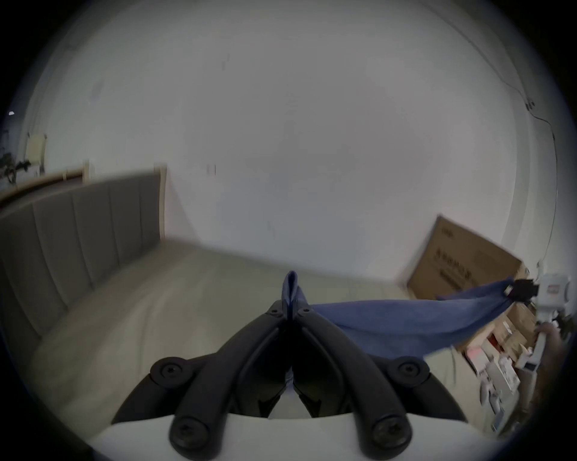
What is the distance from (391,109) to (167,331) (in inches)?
47.36

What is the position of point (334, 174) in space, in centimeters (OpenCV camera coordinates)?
(19.7, -24.7, 70.3)

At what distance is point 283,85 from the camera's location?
0.568 meters

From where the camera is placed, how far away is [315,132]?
0.642 meters

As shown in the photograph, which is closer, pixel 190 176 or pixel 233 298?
pixel 233 298

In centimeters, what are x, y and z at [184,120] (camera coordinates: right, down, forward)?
(-49.2, -52.9, 60.1)

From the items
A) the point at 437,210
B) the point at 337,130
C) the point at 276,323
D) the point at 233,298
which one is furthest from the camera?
the point at 437,210

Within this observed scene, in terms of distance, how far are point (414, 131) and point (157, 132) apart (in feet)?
4.297

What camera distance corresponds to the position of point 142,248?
1.939ft

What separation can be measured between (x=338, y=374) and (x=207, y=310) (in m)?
0.515

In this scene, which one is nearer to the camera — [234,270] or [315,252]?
[234,270]

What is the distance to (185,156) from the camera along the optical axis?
0.662 meters

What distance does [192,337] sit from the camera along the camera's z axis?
1.116 ft

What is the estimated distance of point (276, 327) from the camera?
74 mm

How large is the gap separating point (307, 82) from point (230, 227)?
764mm

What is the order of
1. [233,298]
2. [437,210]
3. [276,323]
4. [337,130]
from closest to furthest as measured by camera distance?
1. [276,323]
2. [233,298]
3. [337,130]
4. [437,210]

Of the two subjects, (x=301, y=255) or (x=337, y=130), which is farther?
(x=301, y=255)

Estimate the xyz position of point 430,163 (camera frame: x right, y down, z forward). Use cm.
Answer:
(75.9, -36.7, 66.3)

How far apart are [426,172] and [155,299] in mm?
1299

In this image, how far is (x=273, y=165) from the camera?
691mm

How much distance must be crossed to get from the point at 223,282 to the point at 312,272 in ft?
1.394

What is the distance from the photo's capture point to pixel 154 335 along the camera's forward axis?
0.962ft

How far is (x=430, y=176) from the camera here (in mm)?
687
